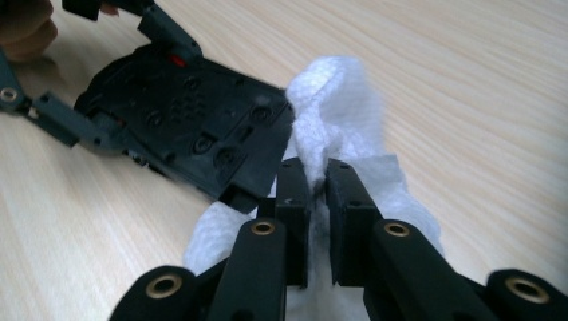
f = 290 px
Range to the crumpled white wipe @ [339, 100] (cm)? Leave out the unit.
12.6
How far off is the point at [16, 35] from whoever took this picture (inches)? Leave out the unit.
6.4
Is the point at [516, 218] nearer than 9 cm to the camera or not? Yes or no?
No.
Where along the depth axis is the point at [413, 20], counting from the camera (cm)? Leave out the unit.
25.0
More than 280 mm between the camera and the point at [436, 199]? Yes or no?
No.
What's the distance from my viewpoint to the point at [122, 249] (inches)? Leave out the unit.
5.4
